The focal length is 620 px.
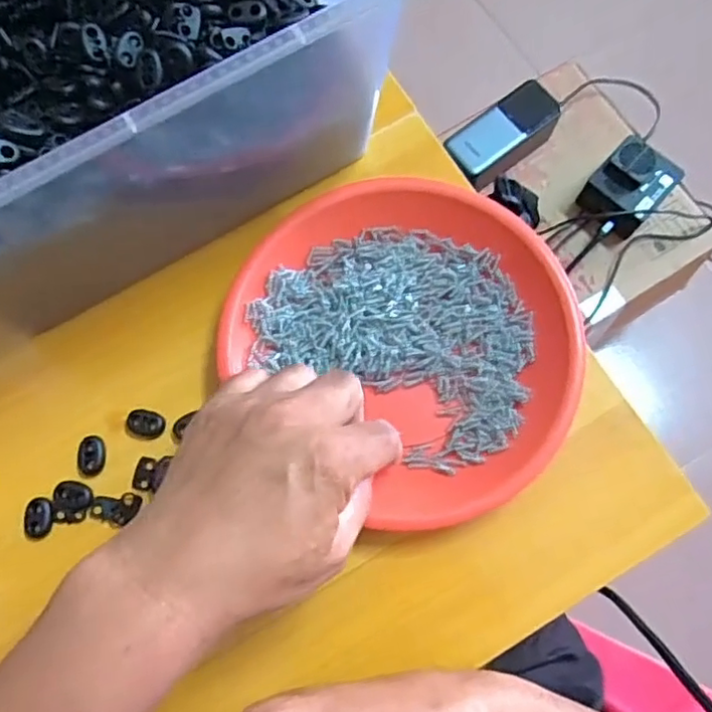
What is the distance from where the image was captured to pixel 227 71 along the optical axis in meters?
0.252

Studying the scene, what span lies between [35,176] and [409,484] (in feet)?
0.739

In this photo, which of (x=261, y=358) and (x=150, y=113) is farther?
(x=261, y=358)

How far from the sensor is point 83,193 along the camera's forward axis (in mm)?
291

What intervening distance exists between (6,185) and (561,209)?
1.898ft

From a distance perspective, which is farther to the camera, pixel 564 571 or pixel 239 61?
pixel 564 571

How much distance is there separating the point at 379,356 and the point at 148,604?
18.0cm

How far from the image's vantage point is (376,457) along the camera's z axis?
0.901 ft

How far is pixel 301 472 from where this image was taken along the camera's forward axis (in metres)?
0.245

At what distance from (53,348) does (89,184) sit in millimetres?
135

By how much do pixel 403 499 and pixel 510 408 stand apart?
0.253ft

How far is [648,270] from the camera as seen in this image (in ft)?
2.146

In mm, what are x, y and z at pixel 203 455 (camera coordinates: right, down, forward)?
(-64, 42, 260)

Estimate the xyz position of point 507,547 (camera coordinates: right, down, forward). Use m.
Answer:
(0.084, 0.107, 0.342)

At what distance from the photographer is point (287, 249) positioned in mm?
364

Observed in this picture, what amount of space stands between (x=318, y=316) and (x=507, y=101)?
0.438m

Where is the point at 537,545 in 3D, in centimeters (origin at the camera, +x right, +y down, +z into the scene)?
(10.0, 10.4, 33.8)

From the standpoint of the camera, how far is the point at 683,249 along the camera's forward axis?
0.657 m

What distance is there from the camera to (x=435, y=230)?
14.62 inches

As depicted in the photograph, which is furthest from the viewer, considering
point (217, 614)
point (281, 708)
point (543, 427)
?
point (543, 427)

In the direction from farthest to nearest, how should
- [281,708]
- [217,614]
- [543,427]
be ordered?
[543,427], [217,614], [281,708]

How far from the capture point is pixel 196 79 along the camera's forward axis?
0.822 feet
